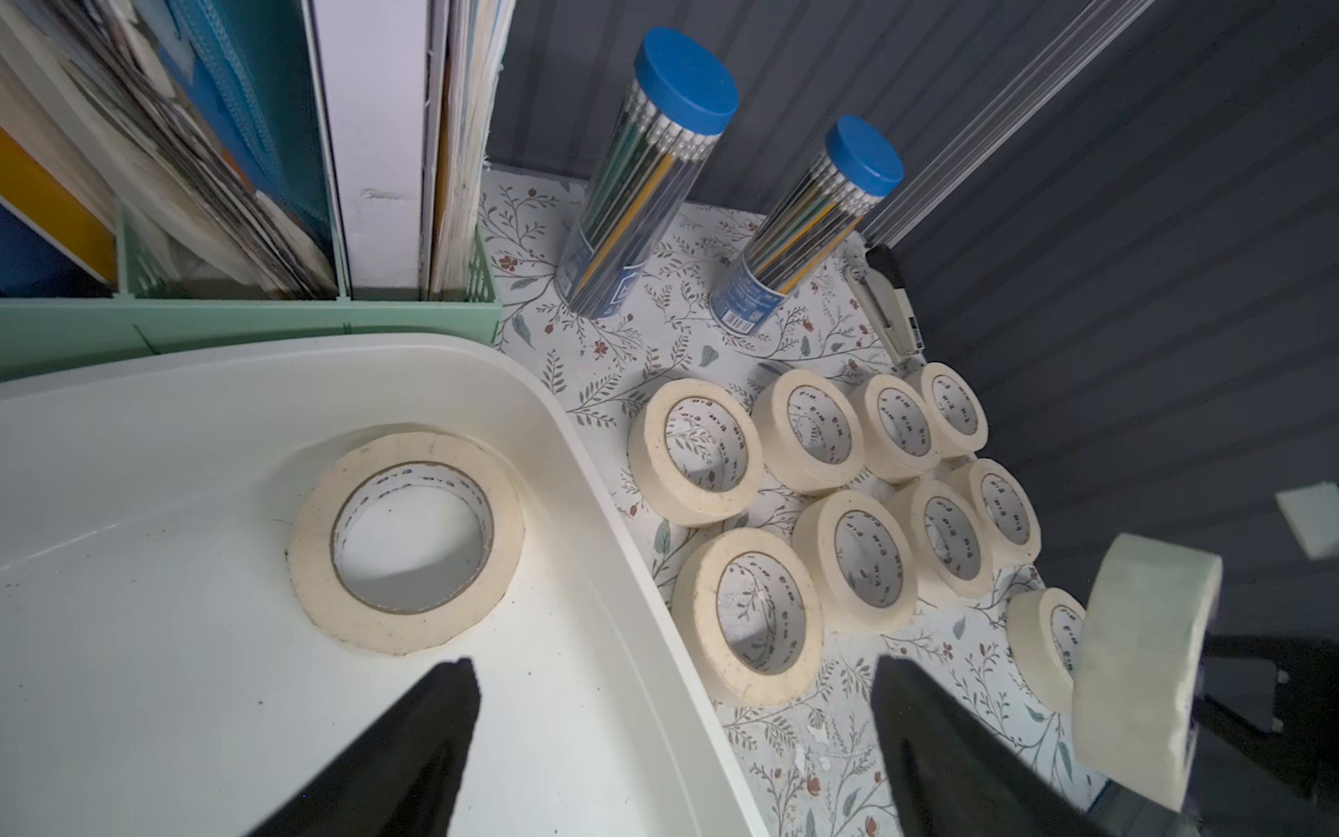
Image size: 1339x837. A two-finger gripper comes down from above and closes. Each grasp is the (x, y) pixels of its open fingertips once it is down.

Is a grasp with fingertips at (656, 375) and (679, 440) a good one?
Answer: Yes

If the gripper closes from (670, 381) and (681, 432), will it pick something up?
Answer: Yes

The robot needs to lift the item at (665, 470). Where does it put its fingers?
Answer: [[709, 481], [741, 523]]

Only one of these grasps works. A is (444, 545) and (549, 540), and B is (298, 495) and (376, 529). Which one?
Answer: B

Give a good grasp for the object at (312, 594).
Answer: [[273, 552], [367, 548]]

